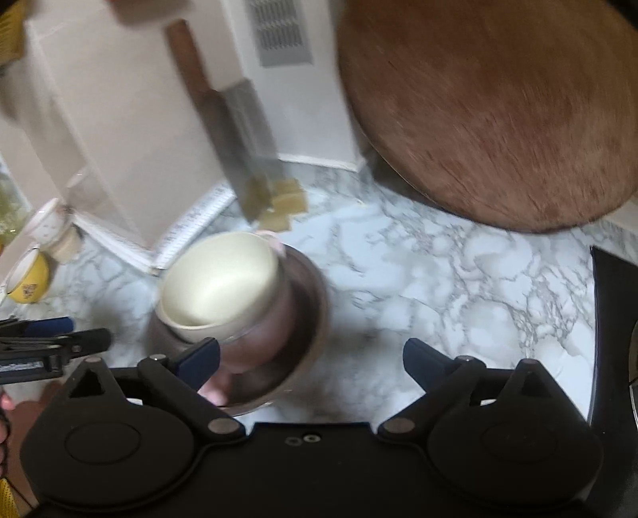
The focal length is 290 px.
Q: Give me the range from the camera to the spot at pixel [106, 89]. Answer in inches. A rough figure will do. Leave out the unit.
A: 8
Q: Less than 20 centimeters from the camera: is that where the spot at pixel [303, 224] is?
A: No
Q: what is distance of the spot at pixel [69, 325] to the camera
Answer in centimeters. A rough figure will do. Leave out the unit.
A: 18
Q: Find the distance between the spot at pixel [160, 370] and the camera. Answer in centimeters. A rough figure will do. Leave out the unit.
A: 8
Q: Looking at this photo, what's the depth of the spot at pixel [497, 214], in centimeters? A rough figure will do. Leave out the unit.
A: 31
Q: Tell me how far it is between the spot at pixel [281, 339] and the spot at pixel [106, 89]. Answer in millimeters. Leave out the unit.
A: 296
